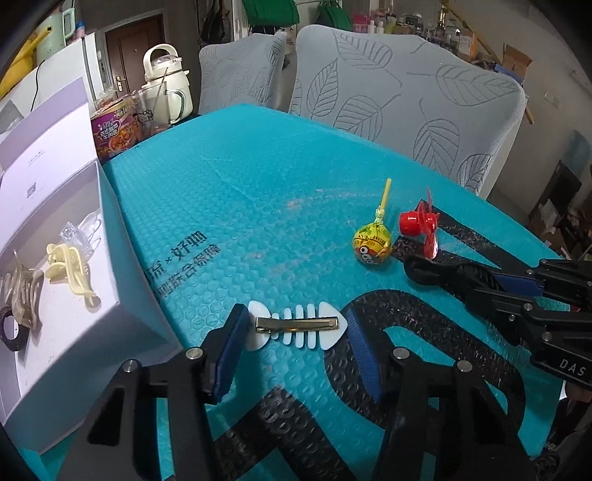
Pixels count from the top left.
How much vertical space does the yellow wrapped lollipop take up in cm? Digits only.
2.1

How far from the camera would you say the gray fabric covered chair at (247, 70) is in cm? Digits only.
51.1

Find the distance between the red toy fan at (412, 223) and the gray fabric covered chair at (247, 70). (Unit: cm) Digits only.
67.3

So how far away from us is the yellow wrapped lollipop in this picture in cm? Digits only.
13.5

